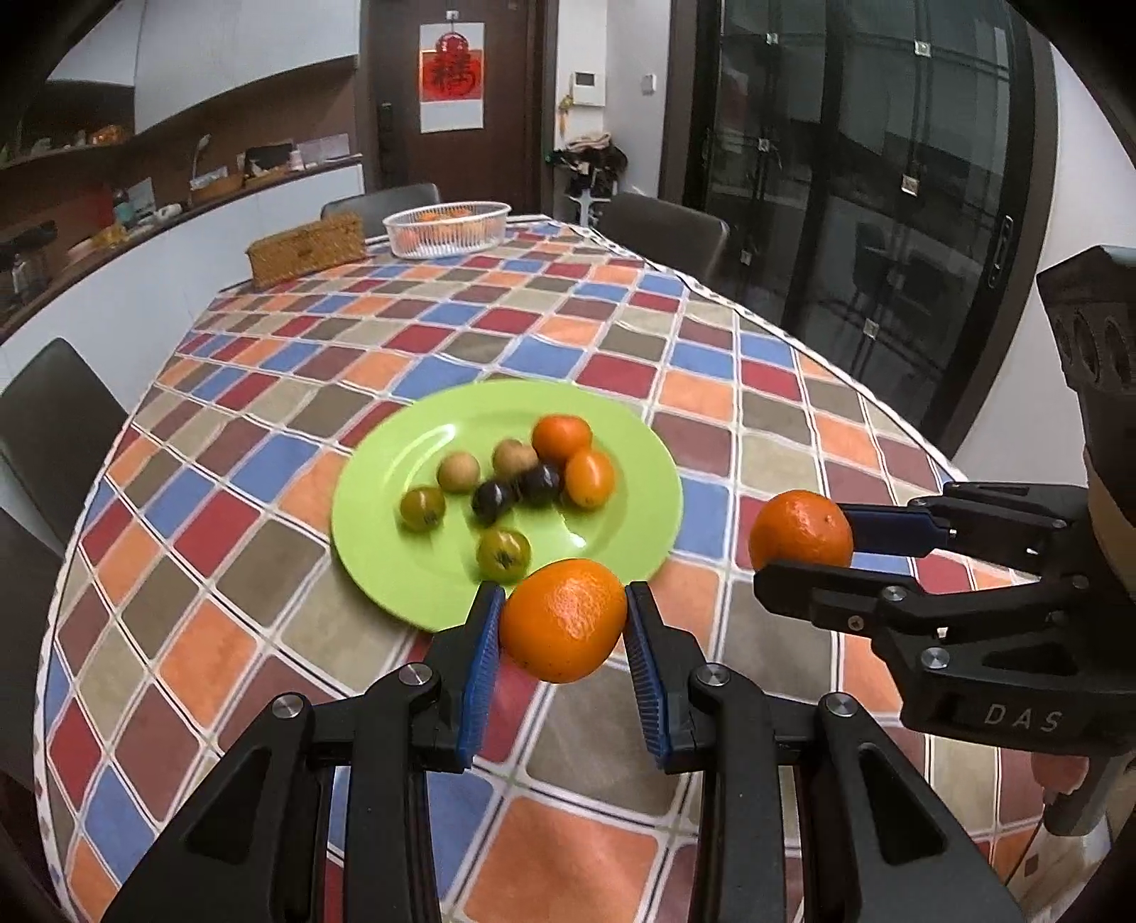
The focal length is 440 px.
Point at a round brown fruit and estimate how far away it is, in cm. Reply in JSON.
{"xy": [459, 472], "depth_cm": 26.6}
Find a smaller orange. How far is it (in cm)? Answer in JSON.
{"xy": [802, 527], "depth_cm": 12.6}
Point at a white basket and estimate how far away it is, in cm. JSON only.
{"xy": [459, 228], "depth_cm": 70.0}
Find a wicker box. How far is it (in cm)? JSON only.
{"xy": [329, 241], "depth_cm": 69.1}
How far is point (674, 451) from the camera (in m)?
0.323
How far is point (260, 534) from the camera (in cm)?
25.0
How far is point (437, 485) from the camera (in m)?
0.281
